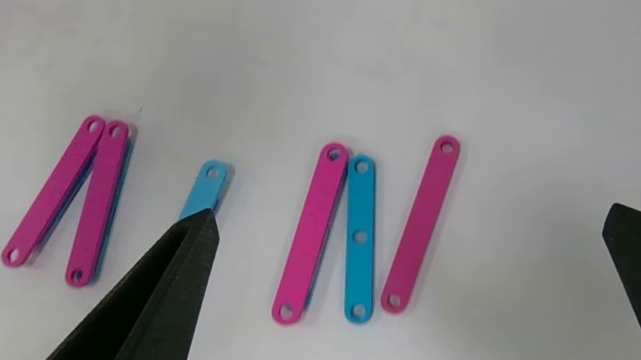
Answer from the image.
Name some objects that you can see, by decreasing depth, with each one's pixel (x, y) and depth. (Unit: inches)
1. pink plastic strip: [47, 204], 14.8 in
2. pink plastic strip: [107, 169], 14.8 in
3. blue plastic strip: [207, 190], 14.2 in
4. pink plastic strip: [329, 174], 13.7 in
5. pink plastic strip: [425, 211], 13.3 in
6. blue plastic strip: [359, 294], 13.0 in

